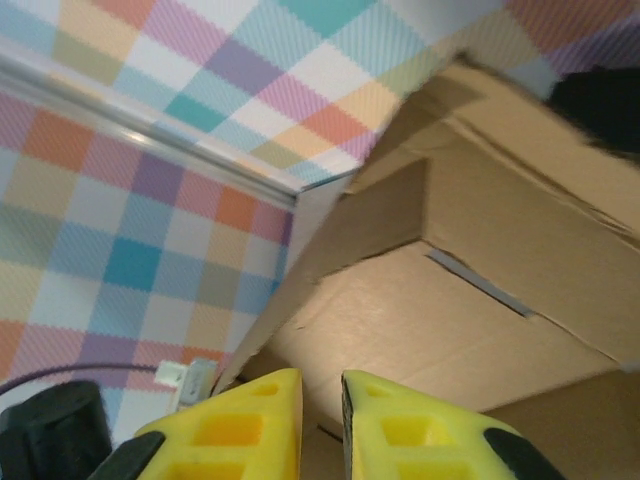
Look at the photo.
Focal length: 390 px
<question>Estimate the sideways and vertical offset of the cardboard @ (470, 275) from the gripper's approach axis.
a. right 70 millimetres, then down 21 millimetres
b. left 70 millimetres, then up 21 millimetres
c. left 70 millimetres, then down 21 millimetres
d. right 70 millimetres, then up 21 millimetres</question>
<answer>a.</answer>
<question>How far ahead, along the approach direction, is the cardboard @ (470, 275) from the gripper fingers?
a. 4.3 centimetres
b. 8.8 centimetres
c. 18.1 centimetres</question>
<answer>b.</answer>
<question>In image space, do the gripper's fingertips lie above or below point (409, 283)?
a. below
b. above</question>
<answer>a.</answer>
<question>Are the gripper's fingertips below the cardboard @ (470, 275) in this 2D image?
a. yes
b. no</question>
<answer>a.</answer>
